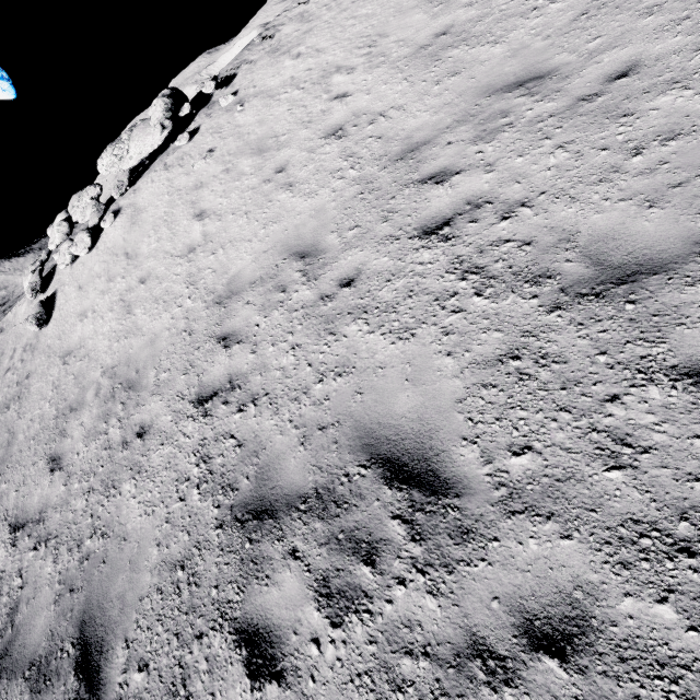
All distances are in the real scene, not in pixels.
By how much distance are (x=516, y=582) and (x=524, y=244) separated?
10.2ft

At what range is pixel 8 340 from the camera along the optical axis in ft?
35.8

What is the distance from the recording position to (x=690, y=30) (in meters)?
4.01

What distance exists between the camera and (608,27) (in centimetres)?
480

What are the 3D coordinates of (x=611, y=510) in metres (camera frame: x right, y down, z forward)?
(1.67, 1.02, 2.23)

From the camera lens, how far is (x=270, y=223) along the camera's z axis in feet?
23.0

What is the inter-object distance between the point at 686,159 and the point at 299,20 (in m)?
12.2

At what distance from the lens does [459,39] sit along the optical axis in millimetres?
6539

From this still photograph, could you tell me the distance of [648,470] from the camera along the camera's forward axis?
7.36 feet

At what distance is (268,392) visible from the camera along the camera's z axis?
4.71 m

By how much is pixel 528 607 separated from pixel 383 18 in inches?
441

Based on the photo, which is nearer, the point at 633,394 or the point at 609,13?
the point at 633,394

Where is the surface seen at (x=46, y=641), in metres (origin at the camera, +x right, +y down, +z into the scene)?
(-3.74, 3.59, 4.31)

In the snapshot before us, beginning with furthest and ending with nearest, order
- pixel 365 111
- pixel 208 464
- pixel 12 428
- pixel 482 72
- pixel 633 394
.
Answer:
pixel 12 428 > pixel 365 111 > pixel 482 72 > pixel 208 464 > pixel 633 394

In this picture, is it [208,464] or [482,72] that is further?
[482,72]

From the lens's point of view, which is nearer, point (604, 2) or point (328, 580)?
point (328, 580)

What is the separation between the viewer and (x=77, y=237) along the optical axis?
10469 millimetres

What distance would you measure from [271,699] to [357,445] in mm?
2022

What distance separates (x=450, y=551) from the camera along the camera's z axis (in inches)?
102

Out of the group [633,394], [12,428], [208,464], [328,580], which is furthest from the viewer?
[12,428]

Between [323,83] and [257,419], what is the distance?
804 cm

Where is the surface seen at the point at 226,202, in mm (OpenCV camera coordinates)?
(-2840, -3395, 8078)

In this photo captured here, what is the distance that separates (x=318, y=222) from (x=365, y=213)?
104 centimetres
